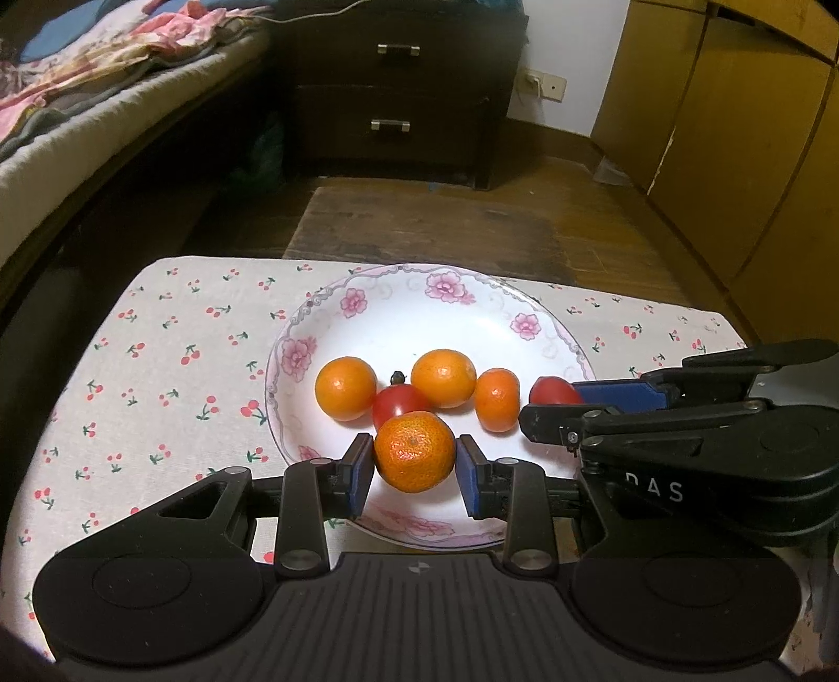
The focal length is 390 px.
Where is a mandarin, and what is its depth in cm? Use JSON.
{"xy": [415, 444], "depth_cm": 14.2}
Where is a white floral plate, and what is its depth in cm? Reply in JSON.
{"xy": [386, 316], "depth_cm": 25.8}
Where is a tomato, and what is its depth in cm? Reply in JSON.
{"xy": [400, 398], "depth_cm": 19.3}
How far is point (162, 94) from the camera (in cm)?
30.3
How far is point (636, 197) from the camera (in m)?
0.970
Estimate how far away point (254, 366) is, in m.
0.234
